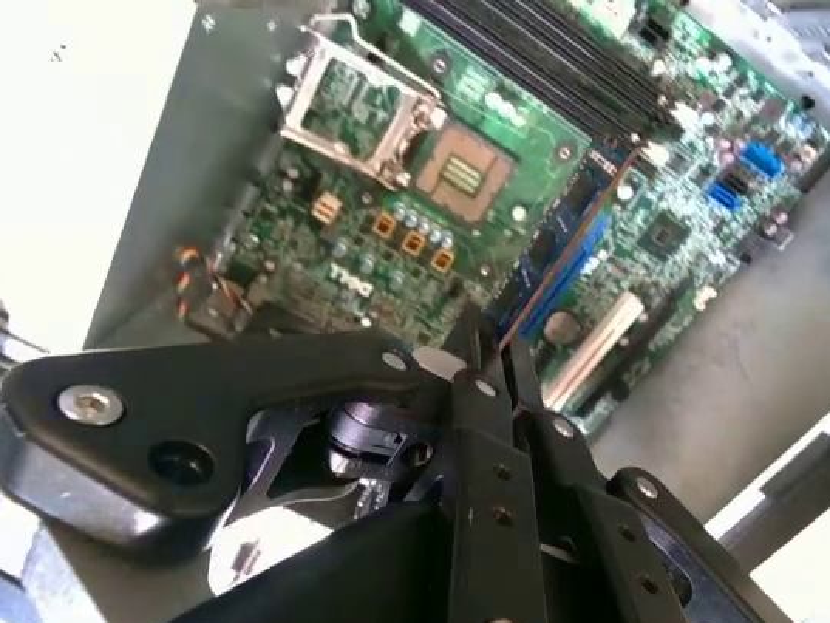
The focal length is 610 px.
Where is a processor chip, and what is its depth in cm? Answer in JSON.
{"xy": [466, 170], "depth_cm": 32.0}
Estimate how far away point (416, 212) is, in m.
0.33
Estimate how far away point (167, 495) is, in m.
0.07
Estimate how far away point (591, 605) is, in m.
0.08
